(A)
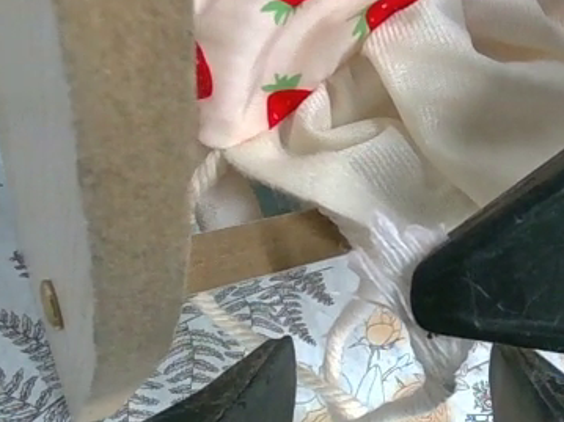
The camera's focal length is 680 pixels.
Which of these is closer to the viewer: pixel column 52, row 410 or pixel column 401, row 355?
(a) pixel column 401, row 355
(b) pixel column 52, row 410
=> (b)
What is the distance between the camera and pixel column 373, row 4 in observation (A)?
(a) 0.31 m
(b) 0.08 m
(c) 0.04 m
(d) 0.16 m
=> (d)
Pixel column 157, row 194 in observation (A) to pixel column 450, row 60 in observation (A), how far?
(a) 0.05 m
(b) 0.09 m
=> (b)
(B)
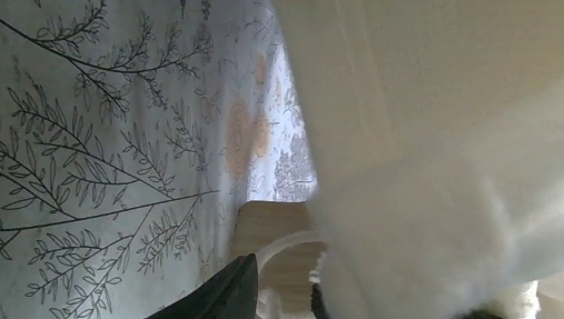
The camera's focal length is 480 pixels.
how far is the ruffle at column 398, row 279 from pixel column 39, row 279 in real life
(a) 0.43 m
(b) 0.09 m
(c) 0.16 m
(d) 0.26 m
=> (b)
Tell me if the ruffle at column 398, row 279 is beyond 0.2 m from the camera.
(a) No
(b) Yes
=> (a)
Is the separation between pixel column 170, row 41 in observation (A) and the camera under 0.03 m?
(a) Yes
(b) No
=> (b)
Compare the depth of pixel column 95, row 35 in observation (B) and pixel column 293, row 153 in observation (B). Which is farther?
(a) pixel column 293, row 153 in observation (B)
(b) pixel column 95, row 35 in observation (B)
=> (a)
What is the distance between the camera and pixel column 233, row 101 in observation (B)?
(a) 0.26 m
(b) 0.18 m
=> (a)
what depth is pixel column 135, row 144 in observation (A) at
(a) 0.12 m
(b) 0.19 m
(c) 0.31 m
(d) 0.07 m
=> (d)
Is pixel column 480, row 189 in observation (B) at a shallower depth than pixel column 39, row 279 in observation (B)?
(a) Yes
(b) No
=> (a)
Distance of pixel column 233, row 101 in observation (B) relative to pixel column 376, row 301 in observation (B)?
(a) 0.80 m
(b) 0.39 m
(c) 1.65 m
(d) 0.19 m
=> (d)
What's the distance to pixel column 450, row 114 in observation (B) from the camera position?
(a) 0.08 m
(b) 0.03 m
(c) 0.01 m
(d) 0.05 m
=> (a)
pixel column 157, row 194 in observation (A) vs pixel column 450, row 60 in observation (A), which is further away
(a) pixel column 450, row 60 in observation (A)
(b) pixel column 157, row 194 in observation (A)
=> (a)
